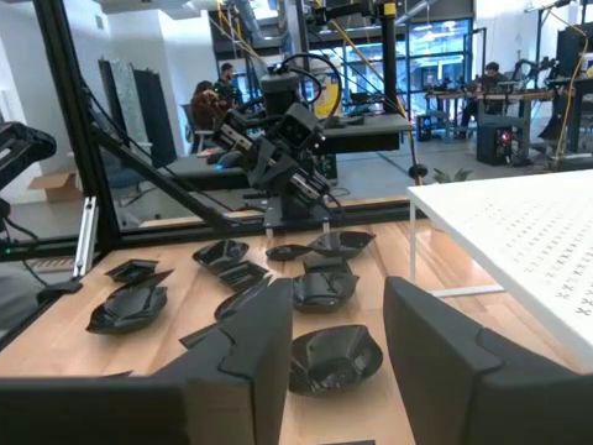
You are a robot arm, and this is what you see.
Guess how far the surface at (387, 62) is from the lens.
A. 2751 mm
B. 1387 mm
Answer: B.
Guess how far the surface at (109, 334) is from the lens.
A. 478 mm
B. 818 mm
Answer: A.
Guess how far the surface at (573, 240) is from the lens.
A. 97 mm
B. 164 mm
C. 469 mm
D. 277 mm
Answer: D.
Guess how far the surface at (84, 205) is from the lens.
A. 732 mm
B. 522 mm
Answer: A.
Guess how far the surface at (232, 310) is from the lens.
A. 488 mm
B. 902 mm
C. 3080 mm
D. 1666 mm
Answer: A.
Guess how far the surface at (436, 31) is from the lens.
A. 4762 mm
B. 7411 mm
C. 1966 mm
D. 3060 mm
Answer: A.
